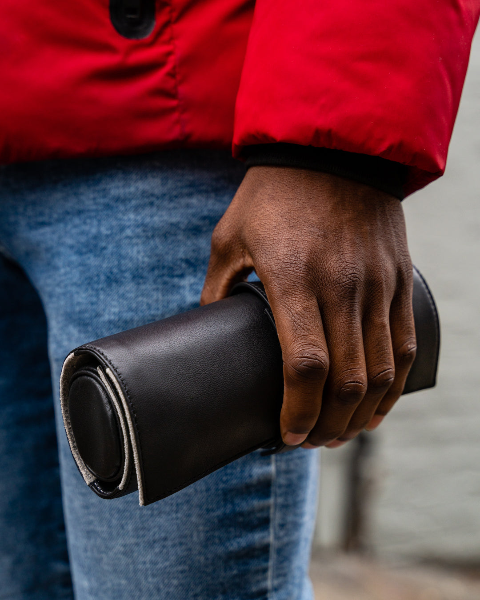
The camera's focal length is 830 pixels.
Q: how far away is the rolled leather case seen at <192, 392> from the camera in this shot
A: The rolled leather case seen at <192, 392> is at a depth of 16.9 inches.
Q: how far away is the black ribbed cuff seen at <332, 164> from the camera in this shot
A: The black ribbed cuff seen at <332, 164> is at a depth of 17.9 inches.
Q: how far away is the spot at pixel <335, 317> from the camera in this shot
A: The spot at pixel <335, 317> is at a depth of 17.7 inches.
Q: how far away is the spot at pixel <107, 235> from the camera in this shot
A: The spot at pixel <107, 235> is at a depth of 20.1 inches.
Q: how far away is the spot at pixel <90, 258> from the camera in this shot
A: The spot at pixel <90, 258> is at a depth of 20.3 inches.
